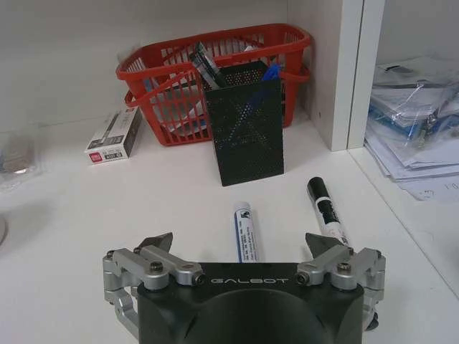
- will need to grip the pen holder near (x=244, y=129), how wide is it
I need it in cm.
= 7.1
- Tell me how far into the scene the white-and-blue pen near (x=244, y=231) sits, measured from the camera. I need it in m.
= 0.238
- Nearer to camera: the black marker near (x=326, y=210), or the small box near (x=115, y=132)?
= black marker
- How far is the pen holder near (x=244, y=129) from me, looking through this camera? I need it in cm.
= 27.8
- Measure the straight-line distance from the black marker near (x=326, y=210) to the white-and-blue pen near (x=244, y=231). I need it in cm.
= 7.5
